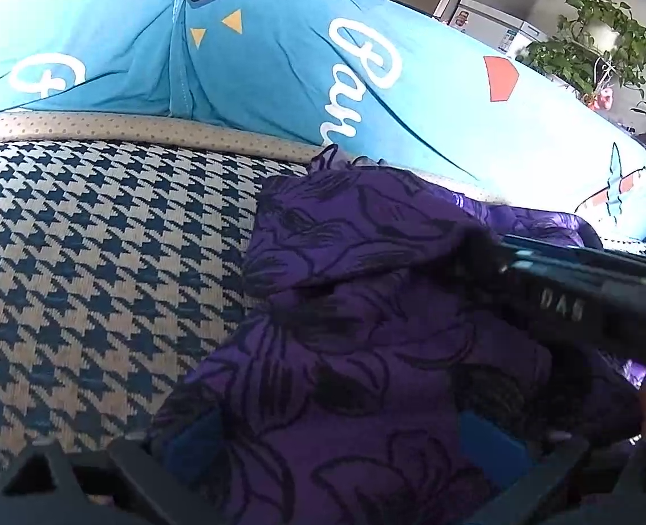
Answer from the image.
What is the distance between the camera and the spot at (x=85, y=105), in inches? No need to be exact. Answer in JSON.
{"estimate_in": 12}

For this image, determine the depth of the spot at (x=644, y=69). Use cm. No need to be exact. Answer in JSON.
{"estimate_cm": 138}

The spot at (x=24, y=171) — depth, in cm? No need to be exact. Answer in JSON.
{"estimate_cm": 25}

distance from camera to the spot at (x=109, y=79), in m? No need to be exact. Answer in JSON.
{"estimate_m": 0.31}

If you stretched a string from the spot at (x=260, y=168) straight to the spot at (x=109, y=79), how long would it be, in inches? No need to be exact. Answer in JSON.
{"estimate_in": 6}

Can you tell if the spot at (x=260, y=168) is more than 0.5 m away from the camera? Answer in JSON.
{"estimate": false}

